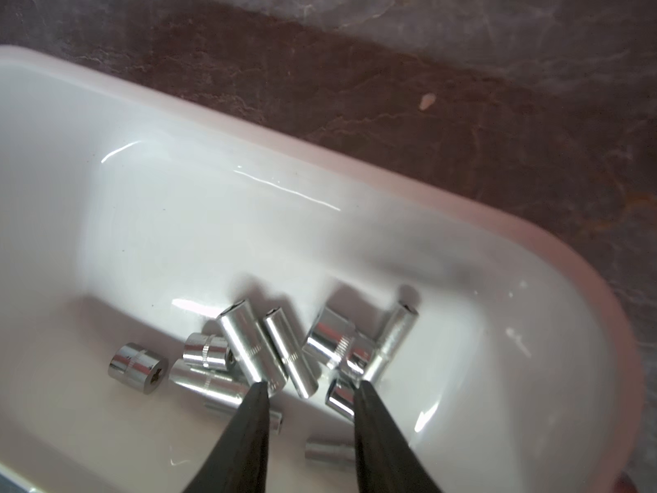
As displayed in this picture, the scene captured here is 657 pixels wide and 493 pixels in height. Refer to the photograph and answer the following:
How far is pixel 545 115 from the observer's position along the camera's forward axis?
0.405 ft

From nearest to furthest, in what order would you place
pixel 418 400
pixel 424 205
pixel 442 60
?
pixel 424 205, pixel 442 60, pixel 418 400

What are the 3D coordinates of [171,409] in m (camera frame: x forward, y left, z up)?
(0.159, 0.094, -0.090)

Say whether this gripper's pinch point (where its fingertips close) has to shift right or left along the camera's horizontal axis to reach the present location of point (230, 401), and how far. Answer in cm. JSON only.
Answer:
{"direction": "left", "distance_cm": 4.7}

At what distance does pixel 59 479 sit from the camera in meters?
0.115

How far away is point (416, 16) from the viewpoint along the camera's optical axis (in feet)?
0.403

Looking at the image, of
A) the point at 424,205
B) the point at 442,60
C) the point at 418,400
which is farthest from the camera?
the point at 418,400

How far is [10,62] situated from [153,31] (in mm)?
78

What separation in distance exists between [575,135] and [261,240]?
146 millimetres

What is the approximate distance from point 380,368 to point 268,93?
13.7 cm

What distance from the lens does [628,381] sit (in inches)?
2.90

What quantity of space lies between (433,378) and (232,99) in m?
0.168

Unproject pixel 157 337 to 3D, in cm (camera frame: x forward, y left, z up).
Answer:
(16.4, 10.7, -5.3)

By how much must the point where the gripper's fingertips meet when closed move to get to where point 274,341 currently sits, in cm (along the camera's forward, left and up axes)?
(4.2, 2.1, 0.5)

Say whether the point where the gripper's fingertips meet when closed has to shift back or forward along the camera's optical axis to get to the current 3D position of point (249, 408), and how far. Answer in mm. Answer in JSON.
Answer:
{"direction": "back", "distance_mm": 17}

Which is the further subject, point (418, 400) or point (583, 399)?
point (418, 400)

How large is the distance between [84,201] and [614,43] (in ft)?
0.839

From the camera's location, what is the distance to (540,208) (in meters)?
0.130

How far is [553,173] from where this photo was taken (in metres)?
0.127

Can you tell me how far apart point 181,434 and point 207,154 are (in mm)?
145

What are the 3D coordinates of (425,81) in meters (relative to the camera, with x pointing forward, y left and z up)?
(0.127, -0.043, 0.069)

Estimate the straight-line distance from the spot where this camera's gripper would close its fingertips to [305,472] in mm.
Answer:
91

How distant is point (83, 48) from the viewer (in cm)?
14.4

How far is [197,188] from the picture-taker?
0.475 ft

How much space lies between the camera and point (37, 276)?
13.5cm

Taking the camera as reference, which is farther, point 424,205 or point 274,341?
point 274,341

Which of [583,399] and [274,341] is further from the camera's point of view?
[274,341]
